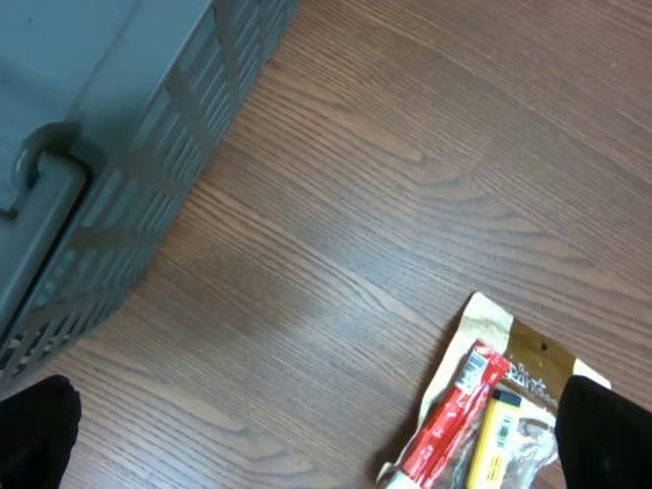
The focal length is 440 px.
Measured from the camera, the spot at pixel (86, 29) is 0.351 metres away.
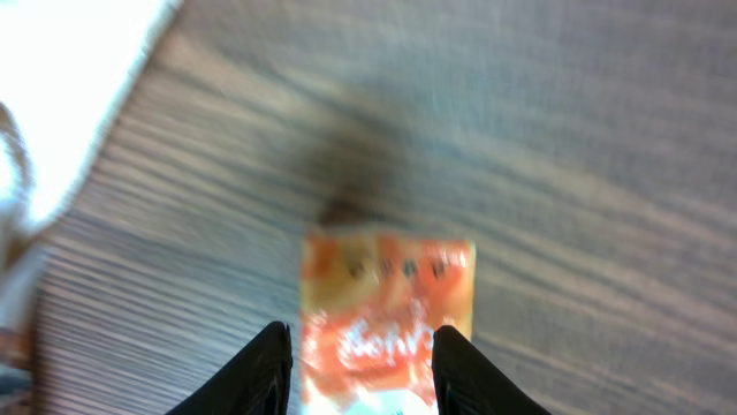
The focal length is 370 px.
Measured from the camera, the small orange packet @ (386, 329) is 0.111 metres away.
